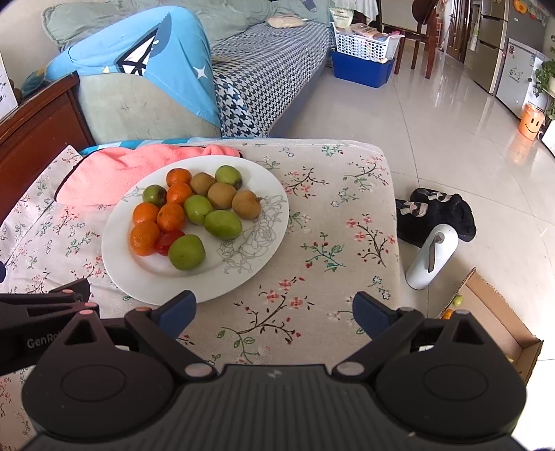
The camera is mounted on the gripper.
- farther from camera (the single red tomato located at (169, 240) vs point (269, 95)): Point (269, 95).
- point (241, 21) distance from viewpoint: 102.8 cm.
- depth at the white plate located at (114, 257): 22.6 cm.
- point (342, 22) distance from viewpoint: 114.0 cm.
- estimated depth of point (256, 19): 117.7 cm.
- z offset point (461, 138) from point (227, 174): 73.6 cm.
- point (464, 70) depth value: 225.9 cm.
